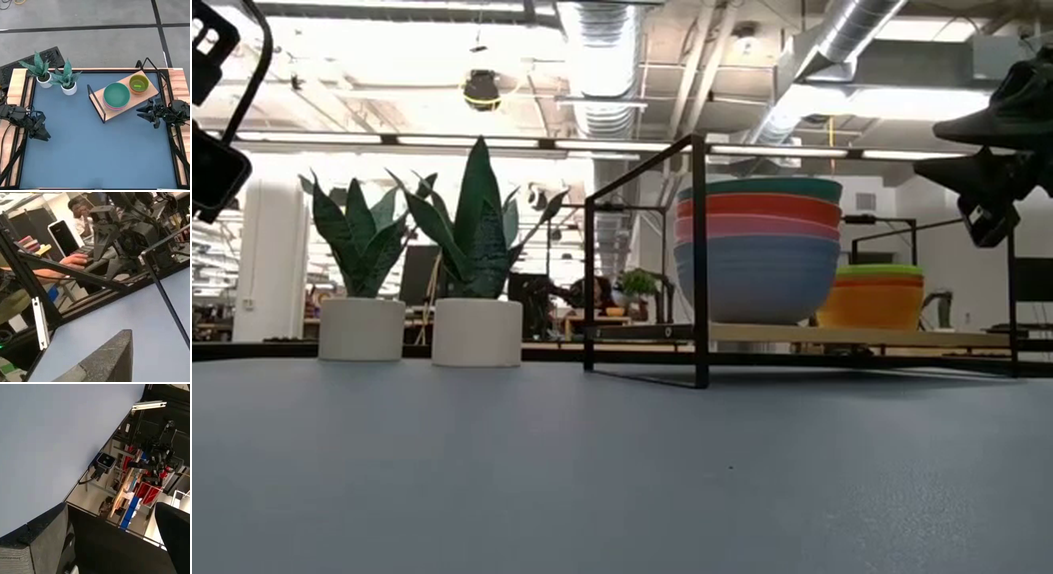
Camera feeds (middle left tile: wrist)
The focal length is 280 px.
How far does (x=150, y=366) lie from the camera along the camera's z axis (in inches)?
15.66

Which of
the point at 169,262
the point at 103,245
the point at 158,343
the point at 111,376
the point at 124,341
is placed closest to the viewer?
the point at 111,376

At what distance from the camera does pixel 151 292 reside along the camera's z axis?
0.69 metres

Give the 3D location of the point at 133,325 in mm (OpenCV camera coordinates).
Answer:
(81, 80, 565)

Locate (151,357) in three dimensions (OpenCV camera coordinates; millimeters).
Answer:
(88, 110, 418)

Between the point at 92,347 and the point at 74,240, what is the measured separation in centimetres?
138.9

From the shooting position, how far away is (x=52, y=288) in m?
0.88

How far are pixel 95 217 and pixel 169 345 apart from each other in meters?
0.33

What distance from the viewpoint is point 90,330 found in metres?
0.67

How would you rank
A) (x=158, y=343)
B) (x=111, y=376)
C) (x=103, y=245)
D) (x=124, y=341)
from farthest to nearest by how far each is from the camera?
1. (x=103, y=245)
2. (x=158, y=343)
3. (x=124, y=341)
4. (x=111, y=376)

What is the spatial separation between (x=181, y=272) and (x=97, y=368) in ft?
2.21

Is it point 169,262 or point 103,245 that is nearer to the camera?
point 103,245

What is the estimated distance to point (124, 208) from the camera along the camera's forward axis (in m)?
0.64

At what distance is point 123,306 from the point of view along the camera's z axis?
0.70 meters

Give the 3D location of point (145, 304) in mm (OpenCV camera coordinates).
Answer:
(120, 40, 641)

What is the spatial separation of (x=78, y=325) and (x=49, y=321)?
0.449 ft

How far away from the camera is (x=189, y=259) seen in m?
0.72

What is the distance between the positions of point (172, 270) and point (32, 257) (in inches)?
15.24

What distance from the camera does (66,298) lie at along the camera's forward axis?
2.965ft

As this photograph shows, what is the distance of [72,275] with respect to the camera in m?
0.81

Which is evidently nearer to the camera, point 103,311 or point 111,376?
point 111,376

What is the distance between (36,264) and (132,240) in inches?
11.88

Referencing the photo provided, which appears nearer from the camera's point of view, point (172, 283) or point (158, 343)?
point (158, 343)
